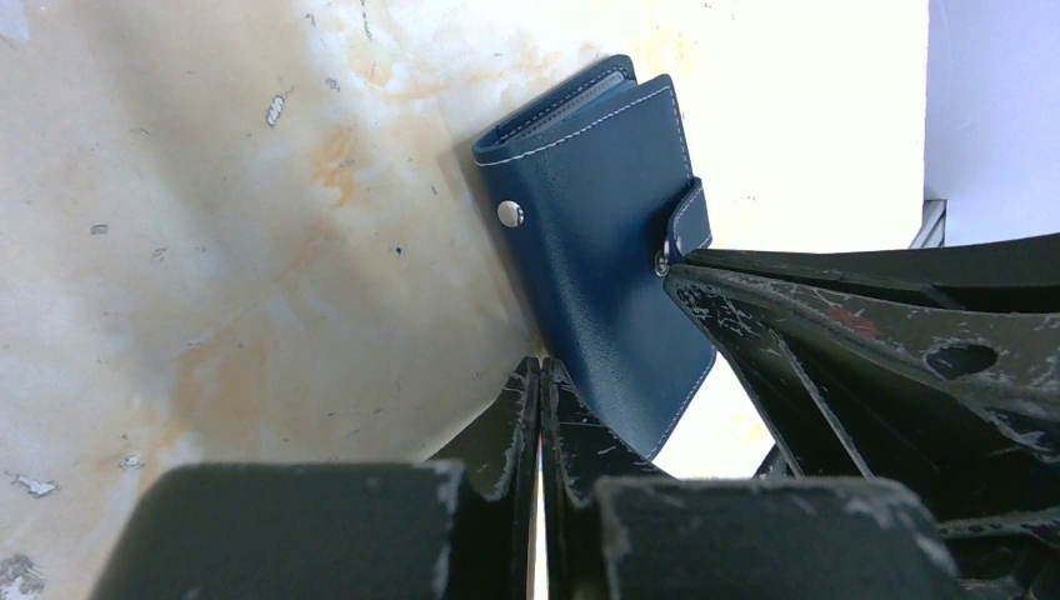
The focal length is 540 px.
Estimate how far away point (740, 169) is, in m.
0.232
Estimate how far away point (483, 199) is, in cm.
13.6
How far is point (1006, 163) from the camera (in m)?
0.506
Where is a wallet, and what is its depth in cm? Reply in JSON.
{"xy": [594, 188], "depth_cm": 14.3}
